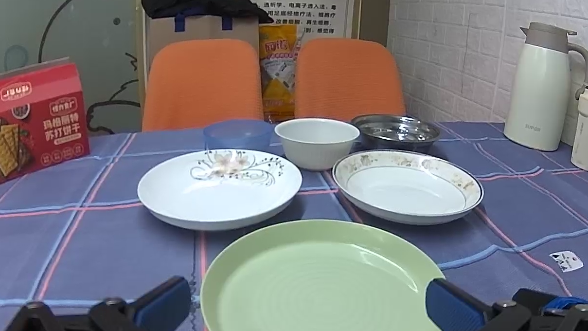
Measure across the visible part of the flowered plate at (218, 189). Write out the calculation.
True span ≈ 17.4 cm
Edges: (138, 195), (300, 185)
Span in the image = √((300 − 138)² + (195 − 185)²) = 162 px
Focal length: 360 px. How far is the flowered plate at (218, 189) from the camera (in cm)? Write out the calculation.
Depth = focal length × true span / span in the image = 360 × 17.4 / 162 = 38.7 cm
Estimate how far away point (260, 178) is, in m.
0.438
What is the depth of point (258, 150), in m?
0.494
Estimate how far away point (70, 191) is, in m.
0.401
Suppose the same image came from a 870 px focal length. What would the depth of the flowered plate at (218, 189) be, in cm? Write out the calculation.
Depth = focal length × true span / span in the image = 870 × 17.4 / 162 = 93.4 cm
